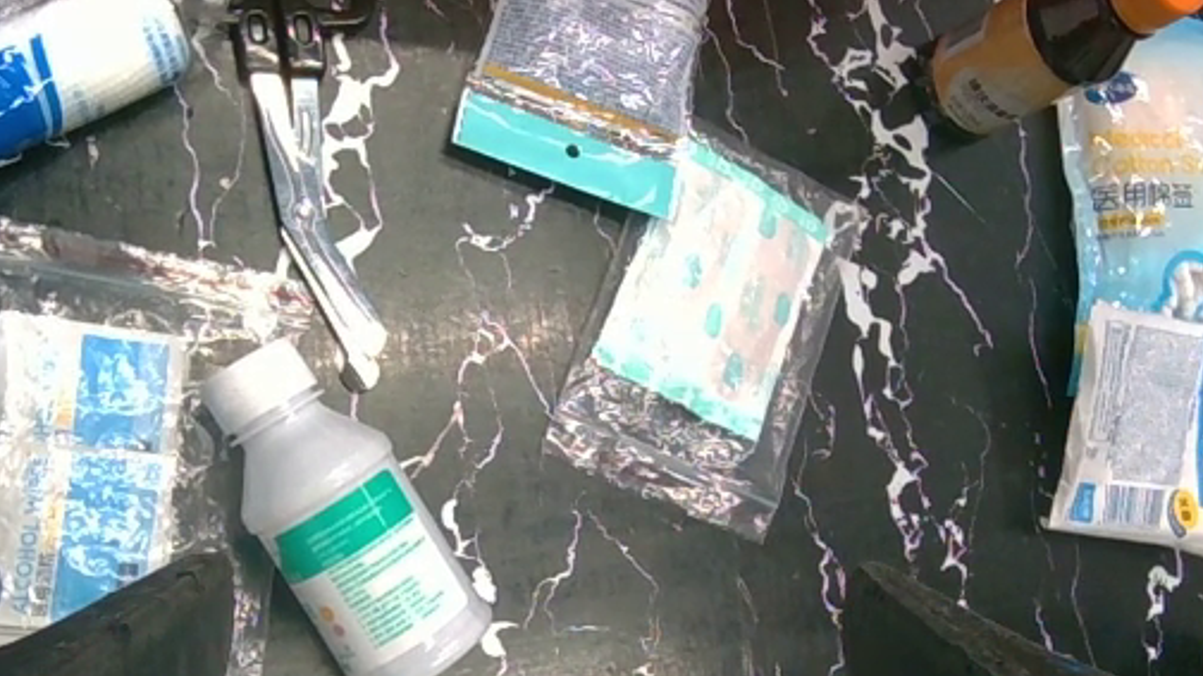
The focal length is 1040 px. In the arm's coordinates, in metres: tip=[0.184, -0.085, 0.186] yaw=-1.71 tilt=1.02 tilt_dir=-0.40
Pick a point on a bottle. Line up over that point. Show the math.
Bottle: at (332, 507)
Spot straight below the gripper: (344, 568)
Gap right in the image ≈ -0.003 m
Gap up in the image ≈ 0.016 m
Image right, in the arm's axes = (cos(yaw), sin(yaw)) = (cos(-1.71), sin(-1.71)) = (-0.139, -0.990)
Image up, in the arm's axes = (-sin(yaw), cos(yaw)) = (0.990, -0.139)
Move = gap right × image right + gap up × image up = -0.003 × (-0.139, -0.990) + 0.016 × (0.990, -0.139) = (0.016, 0.001) m
Target = tip + move = (0.184, -0.085) + (0.016, 0.001) = (0.200, -0.084) m
Length of the move = √(0.016² + 0.001²) = 0.016 m
Lined up before the move (within 0.02 m)? 0.016 < 0.02, so yes
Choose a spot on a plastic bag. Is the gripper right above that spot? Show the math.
Plastic bag: at (691, 371)
Spot straight below the gripper: (344, 568)
Gap right in the image ≈ 0.126 m
Gap up in the image ≈ 0.067 m
Image right, in the arm's axes = (cos(yaw), sin(yaw)) = (cos(-1.71), sin(-1.71)) = (-0.139, -0.990)
Image up, in the arm's axes = (-sin(yaw), cos(yaw)) = (0.990, -0.139)
Move = gap right × image right + gap up × image up = 0.126 × (-0.139, -0.990) + 0.067 × (0.990, -0.139) = (0.049, -0.134) m
Target = tip + move = (0.184, -0.085) + (0.049, -0.134) = (0.233, -0.219) m
Length of the move = √(0.049² + (-0.134)²) = 0.143 m
Lined up (within 0.02 m)? 0.143 ≥ 0.02, so no
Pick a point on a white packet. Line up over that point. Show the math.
White packet: at (1189, 400)
Spot straight below the gripper: (344, 568)
Gap right in the image ≈ 0.340 m
Gap up in the image ≈ 0.067 m
Image right, in the arm's axes = (cos(yaw), sin(yaw)) = (cos(-1.71), sin(-1.71)) = (-0.139, -0.990)
Image up, in the arm's axes = (-sin(yaw), cos(yaw)) = (0.990, -0.139)
Move = gap right × image right + gap up × image up = 0.340 × (-0.139, -0.990) + 0.067 × (0.990, -0.139) = (0.019, -0.346) m
Target = tip + move = (0.184, -0.085) + (0.019, -0.346) = (0.203, -0.431) m
Length of the move = √(0.019² + (-0.346)²) = 0.347 m
Lined up before the move (within 0.02 m)? 0.347 ≥ 0.02, so no
